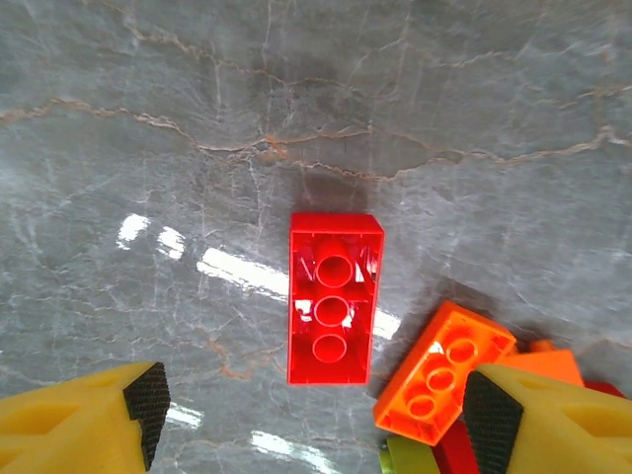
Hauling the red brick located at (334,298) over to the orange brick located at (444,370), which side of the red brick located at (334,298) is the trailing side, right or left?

left

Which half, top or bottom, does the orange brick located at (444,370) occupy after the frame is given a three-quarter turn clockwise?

top

